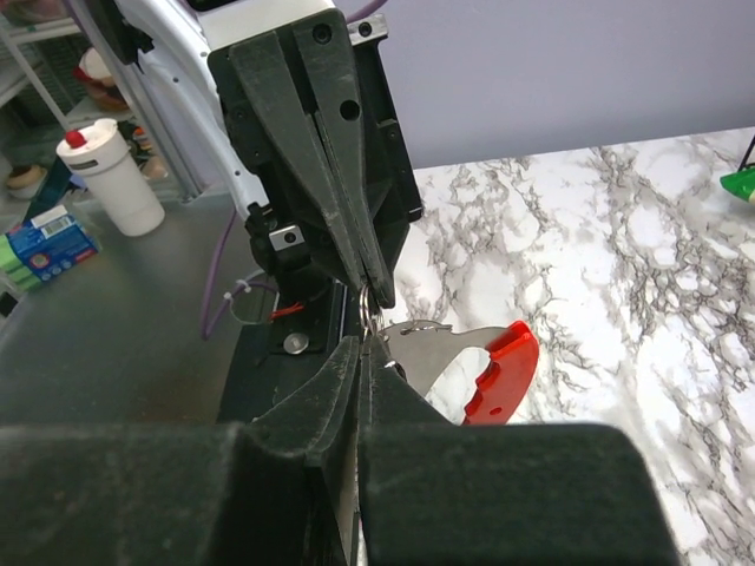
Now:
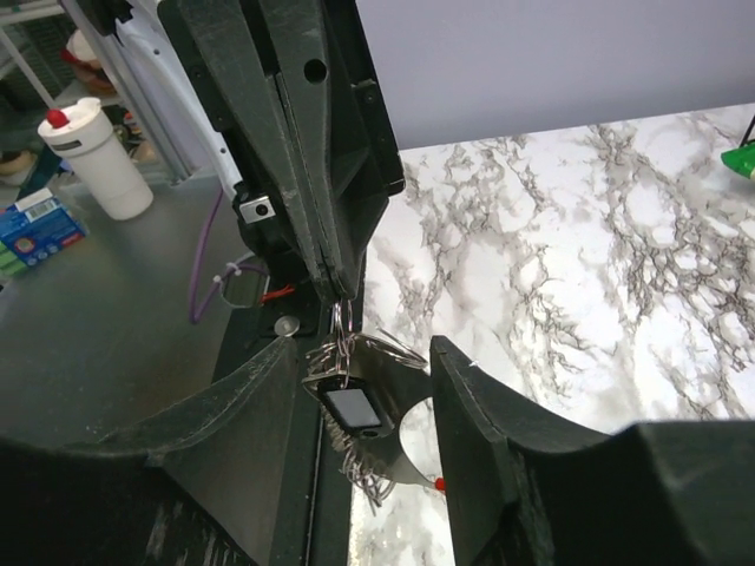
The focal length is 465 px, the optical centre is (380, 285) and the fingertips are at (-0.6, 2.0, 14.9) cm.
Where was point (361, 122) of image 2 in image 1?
[385, 155]
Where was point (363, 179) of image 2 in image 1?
[386, 208]
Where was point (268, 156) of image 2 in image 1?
[310, 183]
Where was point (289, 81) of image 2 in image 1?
[327, 119]
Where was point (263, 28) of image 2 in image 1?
[303, 74]
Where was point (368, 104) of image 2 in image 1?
[391, 140]
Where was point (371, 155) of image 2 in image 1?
[393, 185]
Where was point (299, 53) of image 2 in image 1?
[335, 95]
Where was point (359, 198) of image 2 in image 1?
[383, 224]
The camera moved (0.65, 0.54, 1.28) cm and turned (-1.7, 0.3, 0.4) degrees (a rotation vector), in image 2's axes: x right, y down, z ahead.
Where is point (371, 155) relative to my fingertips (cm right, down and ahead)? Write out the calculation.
Match in image 1: (393, 185)
Lens distortion: small, but the point shifts too little to triangulate reliably
Depth by eye ≈ 20.0 cm
Right of the camera = (x − centre x) × depth ÷ focal length = (371 − 380) × 20.0 ÷ 465 = -0.4 cm
Down from the camera = (y − centre y) × depth ÷ focal length = (155 − 285) × 20.0 ÷ 465 = -5.6 cm
From the fingertips = (right, down, depth) − fingertips = (-0.4, -5.6, 20.0) − (-0.6, 2.0, 14.9) = (0.2, -7.6, 5.1) cm
Between the fingers? no
